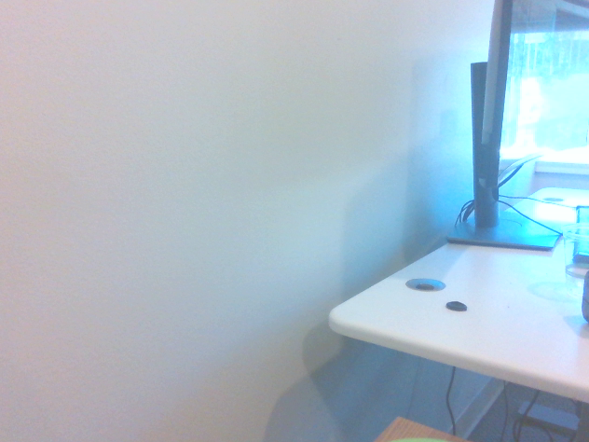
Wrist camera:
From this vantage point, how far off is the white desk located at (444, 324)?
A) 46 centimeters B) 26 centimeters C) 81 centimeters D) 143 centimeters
C) 81 centimeters
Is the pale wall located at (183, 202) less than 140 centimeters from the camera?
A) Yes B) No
A) Yes
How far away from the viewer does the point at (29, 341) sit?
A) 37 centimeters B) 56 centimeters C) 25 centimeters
B) 56 centimeters
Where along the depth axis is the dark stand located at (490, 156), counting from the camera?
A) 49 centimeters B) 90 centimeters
B) 90 centimeters
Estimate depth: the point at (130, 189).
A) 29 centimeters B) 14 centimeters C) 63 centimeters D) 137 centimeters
C) 63 centimeters
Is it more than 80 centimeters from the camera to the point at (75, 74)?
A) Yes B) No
B) No
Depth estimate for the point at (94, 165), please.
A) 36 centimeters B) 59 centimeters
B) 59 centimeters
